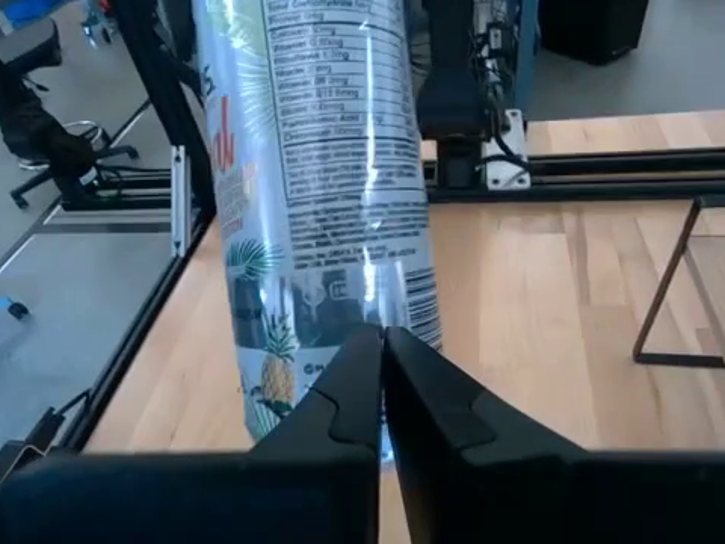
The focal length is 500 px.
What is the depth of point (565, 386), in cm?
43.4
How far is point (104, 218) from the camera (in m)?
2.360
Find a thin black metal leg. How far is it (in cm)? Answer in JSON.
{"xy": [675, 360], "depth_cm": 42.9}
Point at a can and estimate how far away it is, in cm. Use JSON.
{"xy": [305, 68], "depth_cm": 12.8}
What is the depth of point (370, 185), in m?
0.130
